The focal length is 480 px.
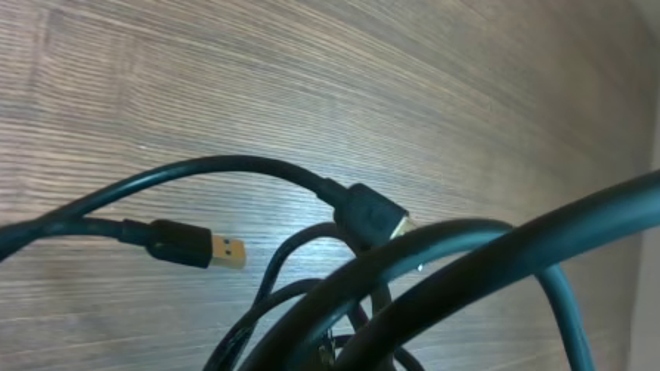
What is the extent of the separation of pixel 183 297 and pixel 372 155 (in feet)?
0.54

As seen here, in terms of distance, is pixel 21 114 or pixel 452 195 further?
pixel 452 195

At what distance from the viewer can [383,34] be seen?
1.143ft

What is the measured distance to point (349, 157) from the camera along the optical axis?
0.33m

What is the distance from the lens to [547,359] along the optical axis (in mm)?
586

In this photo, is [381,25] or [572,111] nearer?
[381,25]

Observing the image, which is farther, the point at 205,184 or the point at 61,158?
the point at 205,184

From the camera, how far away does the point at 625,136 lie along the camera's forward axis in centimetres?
72.9

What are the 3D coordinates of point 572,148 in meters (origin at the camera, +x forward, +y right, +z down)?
(0.593, 0.306, -0.047)

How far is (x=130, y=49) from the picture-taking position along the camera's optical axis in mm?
233

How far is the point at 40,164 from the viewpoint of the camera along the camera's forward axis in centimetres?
21.1

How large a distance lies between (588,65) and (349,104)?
44.1cm

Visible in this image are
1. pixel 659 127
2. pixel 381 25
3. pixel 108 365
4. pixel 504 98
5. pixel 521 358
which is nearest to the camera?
pixel 108 365

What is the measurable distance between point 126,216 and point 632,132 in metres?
0.79

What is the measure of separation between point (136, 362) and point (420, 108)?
267 millimetres

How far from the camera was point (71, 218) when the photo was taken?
0.716 ft

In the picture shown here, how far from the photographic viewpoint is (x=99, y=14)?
0.731 feet

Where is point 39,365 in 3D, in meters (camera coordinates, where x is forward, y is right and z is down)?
(0.215, -0.129, 0.080)

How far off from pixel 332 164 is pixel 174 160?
110 millimetres

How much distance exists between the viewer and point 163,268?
0.25 metres

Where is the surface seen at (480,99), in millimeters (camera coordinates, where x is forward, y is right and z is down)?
(442, 141, -80)

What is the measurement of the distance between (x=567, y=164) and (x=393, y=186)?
1.101ft

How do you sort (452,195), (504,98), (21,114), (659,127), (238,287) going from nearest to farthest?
(21,114) < (238,287) < (452,195) < (504,98) < (659,127)
